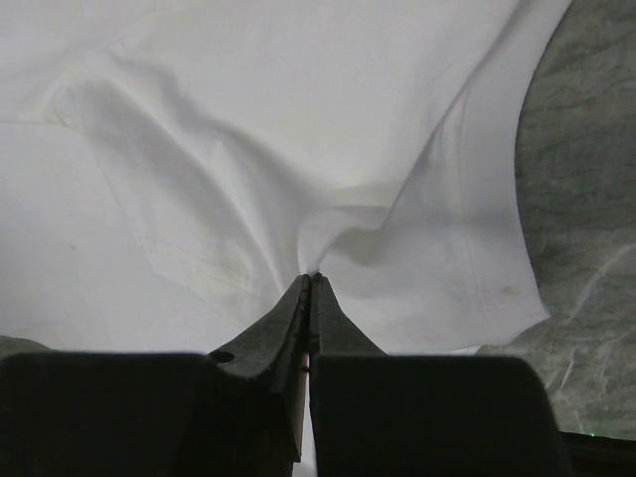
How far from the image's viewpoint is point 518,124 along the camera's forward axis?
15.0cm

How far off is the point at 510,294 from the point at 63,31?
249mm

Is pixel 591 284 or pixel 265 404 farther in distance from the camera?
pixel 591 284

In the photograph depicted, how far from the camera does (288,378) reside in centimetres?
4.1

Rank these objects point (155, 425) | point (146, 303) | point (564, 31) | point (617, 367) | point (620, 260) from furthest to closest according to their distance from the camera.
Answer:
point (146, 303), point (617, 367), point (620, 260), point (564, 31), point (155, 425)

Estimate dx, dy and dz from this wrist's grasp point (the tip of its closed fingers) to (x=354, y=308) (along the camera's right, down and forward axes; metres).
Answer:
(0.021, 0.021, 0.063)

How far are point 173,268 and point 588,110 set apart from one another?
232 mm

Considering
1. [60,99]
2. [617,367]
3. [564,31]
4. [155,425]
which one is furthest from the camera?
[60,99]

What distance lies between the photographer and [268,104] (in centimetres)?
17.7

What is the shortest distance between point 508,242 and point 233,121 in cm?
13.7

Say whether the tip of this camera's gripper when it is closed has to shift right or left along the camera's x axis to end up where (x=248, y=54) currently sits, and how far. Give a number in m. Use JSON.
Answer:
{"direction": "left", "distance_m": 0.028}

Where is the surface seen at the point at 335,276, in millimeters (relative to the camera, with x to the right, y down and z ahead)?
(5, 21, 207)

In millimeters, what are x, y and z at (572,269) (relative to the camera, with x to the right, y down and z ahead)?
(108, 15, 170)

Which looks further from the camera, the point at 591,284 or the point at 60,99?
the point at 60,99

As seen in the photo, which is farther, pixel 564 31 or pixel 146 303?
pixel 146 303

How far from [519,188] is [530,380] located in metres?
0.146

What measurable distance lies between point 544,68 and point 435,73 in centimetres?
3.8

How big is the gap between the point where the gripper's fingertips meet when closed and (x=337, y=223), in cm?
5.0

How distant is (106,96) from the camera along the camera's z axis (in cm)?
20.2

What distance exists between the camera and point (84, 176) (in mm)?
237

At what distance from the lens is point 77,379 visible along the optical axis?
0.033 metres

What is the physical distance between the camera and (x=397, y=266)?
0.194 metres

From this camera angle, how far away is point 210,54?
0.174 metres

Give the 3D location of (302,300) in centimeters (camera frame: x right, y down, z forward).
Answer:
(-0.7, 1.9, 11.4)

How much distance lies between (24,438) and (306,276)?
0.367 feet

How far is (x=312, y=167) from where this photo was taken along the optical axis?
0.599 ft

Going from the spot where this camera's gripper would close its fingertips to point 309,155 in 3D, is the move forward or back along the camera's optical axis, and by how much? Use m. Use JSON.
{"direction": "forward", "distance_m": 0.032}
